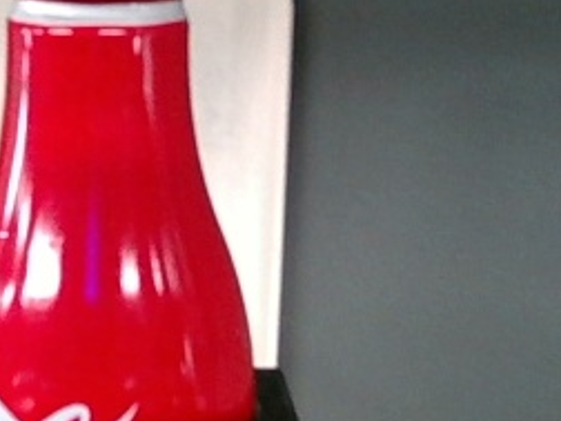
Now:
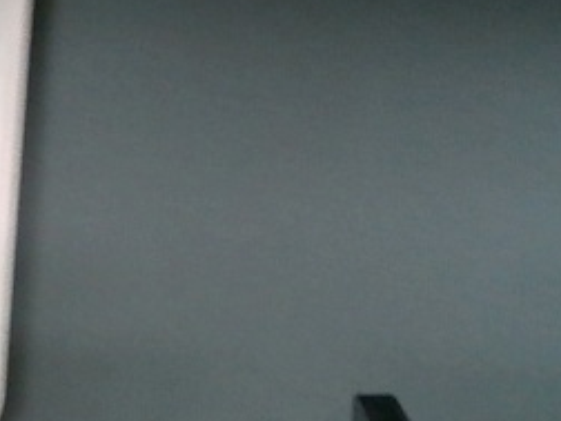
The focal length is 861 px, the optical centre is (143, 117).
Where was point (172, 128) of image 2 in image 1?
[451, 188]
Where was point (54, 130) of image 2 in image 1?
[315, 194]
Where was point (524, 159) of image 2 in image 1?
out of view
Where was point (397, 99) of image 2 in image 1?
out of view
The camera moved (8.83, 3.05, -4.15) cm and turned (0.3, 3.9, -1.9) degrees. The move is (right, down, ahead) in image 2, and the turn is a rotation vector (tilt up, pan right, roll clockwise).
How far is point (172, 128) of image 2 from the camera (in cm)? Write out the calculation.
Match in image 1: (451, 188)
Lens distortion: small
With the camera's turn undone = (451, 188) rotated by (-0.3, -3.9, 1.9) degrees = (384, 200)
Parallax in x = 384 − 172 = 212 px
Pixels from centre = 384 − 143 = 241 px
Depth = (focal length × move right − pixels from centre × move ahead) / parallax = (861 × 8.83 − 241 × (-4.15)) / 212 = (7602.63 − (-1000.15)) / 212 = 8602.78 / 212 = 40.6 cm
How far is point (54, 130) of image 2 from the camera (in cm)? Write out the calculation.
Match in image 1: (315, 194)
Lens distortion: small
With the camera's turn undone = (315, 194) rotated by (-0.3, -3.9, 1.9) degrees = (252, 202)
Parallax in x = 252 − 54 = 198 px
Pixels from centre = 252 − 143 = 109 px
Depth = (focal length × move right − pixels from centre × move ahead) / parallax = (861 × 8.83 − 109 × (-4.15)) / 198 = (7602.63 − (-452.35)) / 198 = 8054.98 / 198 = 40.7 cm
